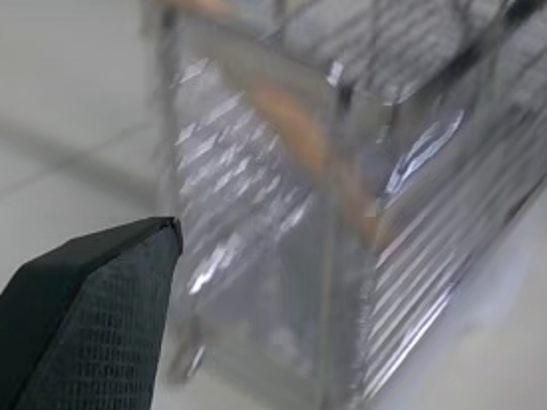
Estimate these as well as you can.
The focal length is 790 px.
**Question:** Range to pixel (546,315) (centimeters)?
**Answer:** Somewhere near 30.2 cm.

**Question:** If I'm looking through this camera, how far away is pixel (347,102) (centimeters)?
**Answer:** Pixel (347,102) sits about 17.1 cm away.

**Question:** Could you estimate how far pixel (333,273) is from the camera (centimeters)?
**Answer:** It's roughly 21.0 cm from the lens.

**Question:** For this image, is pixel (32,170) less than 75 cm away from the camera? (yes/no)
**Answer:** yes

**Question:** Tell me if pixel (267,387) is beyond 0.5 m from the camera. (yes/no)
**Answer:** no

